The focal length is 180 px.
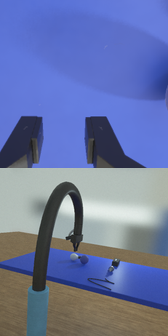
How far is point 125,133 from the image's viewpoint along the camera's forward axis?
0.233m

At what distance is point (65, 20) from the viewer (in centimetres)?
17.6

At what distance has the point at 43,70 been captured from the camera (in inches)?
7.70

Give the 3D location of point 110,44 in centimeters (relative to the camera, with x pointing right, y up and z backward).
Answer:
(2.7, 4.0, -18.9)

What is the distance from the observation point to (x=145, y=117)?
0.225m

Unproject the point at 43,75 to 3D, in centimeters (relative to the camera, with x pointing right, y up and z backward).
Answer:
(-4.4, 1.0, -19.8)

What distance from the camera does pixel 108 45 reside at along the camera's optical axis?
0.189 metres

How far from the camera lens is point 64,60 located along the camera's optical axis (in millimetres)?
192

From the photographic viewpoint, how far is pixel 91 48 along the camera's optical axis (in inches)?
7.44

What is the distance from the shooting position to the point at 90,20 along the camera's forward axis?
178 mm

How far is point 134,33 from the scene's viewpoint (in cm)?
18.6
